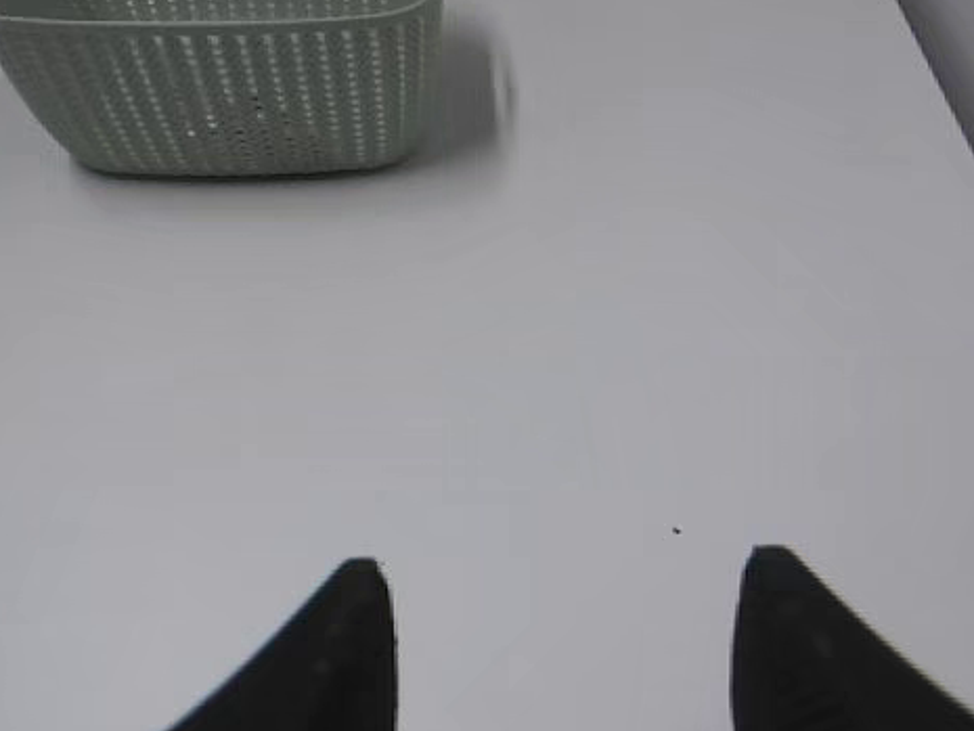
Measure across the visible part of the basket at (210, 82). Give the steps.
Actual size: about 18.5 cm
Edge pixels: (1, 65), (432, 65)
Size in pixels = 432 - 1 = 431 px
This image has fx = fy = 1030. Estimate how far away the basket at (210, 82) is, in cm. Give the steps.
Distance = focal length * actual size / size in pixels = 1030 * 18.5 / 431 = 44.2 cm
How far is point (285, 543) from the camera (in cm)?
38.4
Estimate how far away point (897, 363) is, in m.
0.45
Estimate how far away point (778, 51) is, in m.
0.59
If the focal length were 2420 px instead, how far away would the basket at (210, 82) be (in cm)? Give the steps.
Distance = focal length * actual size / size in pixels = 2420 * 18.5 / 431 = 103.9 cm
